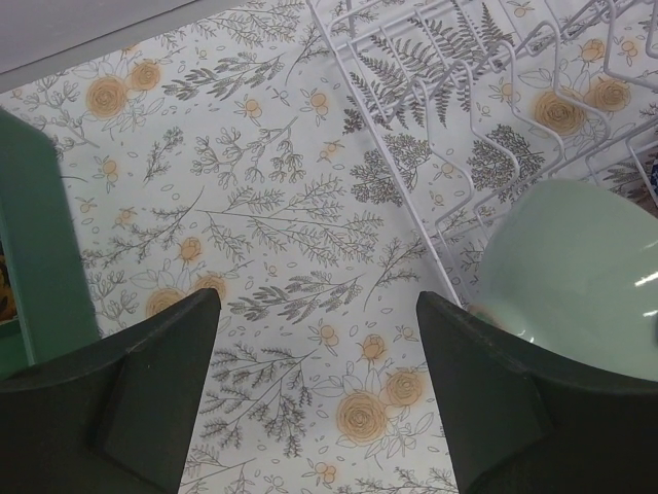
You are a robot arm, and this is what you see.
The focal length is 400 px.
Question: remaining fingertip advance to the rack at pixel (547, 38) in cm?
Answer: Close to 26.0 cm.

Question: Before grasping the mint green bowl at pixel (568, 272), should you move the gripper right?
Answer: yes

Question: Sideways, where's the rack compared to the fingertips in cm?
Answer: Best guess: 18.4 cm right.

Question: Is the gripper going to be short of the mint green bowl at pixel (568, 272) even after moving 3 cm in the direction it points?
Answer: no

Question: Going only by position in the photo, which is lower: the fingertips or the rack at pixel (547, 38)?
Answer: The fingertips are lower in the photo.

